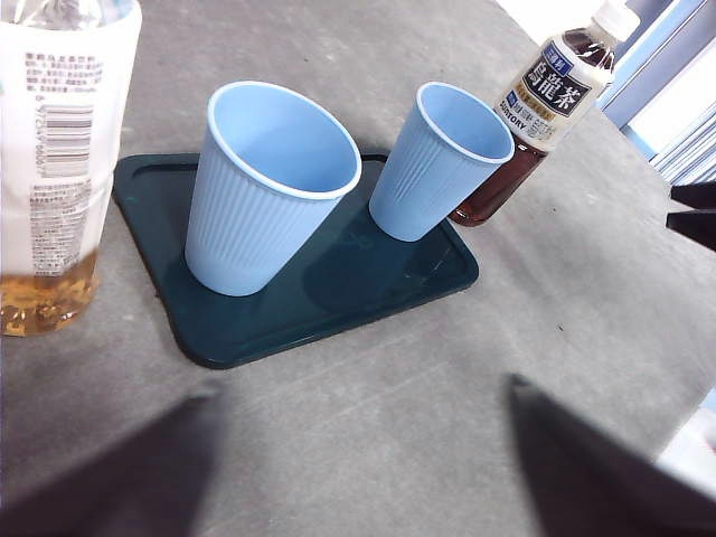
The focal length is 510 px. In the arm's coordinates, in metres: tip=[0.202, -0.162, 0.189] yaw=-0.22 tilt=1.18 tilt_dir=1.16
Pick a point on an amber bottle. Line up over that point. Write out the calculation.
Amber bottle: pixel (55, 167)
Going straight down, the gripper lands: below the image
Gap right in the image ≈ -0.105 m
Gap up in the image ≈ 0.094 m
Image right, in the arm's axes = (cos(yaw), sin(yaw)) = (cos(-0.22), sin(-0.22)) = (0.976, -0.218)
Image up, in the arm's axes = (-sin(yaw), cos(yaw)) = (0.218, 0.976)
Move = gap right × image right + gap up × image up = -0.105 × (0.976, -0.218) + 0.094 × (0.218, 0.976) = (-0.082, 0.115) m
Goal = tip + move = (0.202, -0.162) + (-0.082, 0.115) = (0.120, -0.047) m
Length of the move = √((-0.082)² + 0.115²) = 0.141 m
Lined up before moving (within 0.02 m)? 0.141 ≥ 0.02, so no
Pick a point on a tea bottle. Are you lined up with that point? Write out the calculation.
Tea bottle: pixel (537, 112)
Going straight down, the gripper lands: below the image
Gap right in the image ≈ 0.168 m
Gap up in the image ≈ 0.319 m
Image right, in the arm's axes = (cos(yaw), sin(yaw)) = (cos(-0.22), sin(-0.22)) = (0.976, -0.218)
Image up, in the arm's axes = (-sin(yaw), cos(yaw)) = (0.218, 0.976)
Move = gap right × image right + gap up × image up = 0.168 × (0.976, -0.218) + 0.319 × (0.218, 0.976) = (0.234, 0.275) m
Goal = tip + move = (0.202, -0.162) + (0.234, 0.275) = (0.436, 0.113) m
Length of the move = √(0.234² + 0.275²) = 0.361 m
Lined up (within 0.02 m)? 0.361 ≥ 0.02, so no
